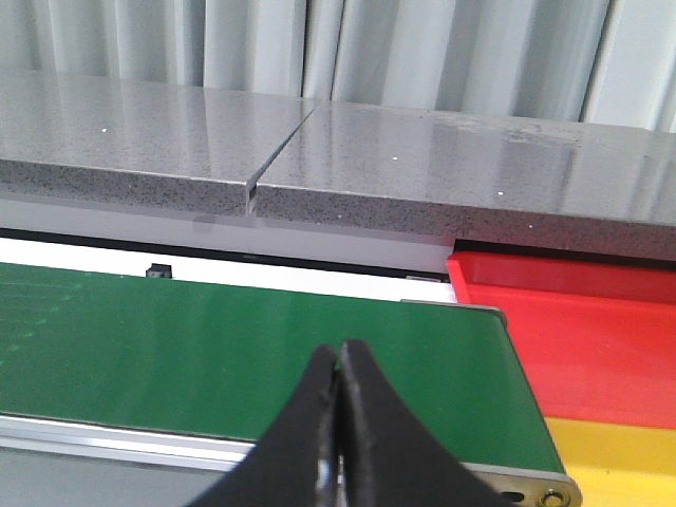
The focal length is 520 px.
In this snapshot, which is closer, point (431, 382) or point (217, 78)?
point (431, 382)

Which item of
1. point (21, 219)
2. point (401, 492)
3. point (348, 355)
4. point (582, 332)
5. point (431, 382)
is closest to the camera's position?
point (401, 492)

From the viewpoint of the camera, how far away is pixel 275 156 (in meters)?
0.66

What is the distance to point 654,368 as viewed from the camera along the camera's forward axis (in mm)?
452

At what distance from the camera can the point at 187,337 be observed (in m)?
0.33

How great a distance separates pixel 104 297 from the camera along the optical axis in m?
0.36

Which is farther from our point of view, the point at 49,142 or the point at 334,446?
the point at 49,142

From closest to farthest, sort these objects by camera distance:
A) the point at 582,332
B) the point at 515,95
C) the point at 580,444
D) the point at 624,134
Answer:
the point at 580,444
the point at 582,332
the point at 624,134
the point at 515,95

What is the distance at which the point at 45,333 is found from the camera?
1.060 feet

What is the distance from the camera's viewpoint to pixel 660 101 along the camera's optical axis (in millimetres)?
1090

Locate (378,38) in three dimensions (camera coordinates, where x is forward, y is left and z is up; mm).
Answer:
(1199, -101, 465)

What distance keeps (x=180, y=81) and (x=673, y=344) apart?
3.643 feet

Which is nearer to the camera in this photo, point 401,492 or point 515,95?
point 401,492

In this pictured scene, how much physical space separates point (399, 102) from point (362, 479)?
1.23 metres

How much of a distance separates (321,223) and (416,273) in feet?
0.40

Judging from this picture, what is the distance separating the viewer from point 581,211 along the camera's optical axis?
532 millimetres

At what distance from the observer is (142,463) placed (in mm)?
263

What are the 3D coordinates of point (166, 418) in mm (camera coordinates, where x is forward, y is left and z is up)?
(265, 85, -90)

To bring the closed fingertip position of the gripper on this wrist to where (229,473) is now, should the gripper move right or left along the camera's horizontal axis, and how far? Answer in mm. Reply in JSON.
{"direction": "left", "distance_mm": 17}

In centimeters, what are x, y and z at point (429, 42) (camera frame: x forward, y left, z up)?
(118.6, -21.5, 45.0)

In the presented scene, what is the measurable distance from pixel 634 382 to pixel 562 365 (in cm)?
5.5

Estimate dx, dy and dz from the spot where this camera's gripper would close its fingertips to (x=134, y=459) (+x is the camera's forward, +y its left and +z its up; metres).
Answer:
(0.145, 0.103, -0.077)

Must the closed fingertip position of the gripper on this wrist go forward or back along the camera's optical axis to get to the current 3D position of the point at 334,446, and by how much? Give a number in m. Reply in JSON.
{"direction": "back", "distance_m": 0.038}

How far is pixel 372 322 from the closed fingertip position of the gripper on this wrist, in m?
0.25

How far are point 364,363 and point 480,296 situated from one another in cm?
46.9

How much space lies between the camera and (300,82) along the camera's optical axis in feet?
4.02

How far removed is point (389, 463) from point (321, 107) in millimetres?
1026
